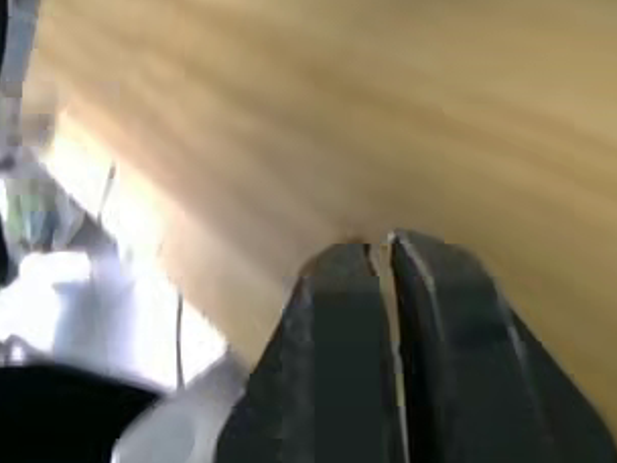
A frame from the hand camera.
The distance between the lens and the spot at pixel [220, 29] is 48 cm.
The estimated depth of the spot at pixel [425, 94] from the camera is 35 cm.
The segment joining the spot at pixel [348, 84] and the spot at pixel [195, 19] has a length of 16 cm.
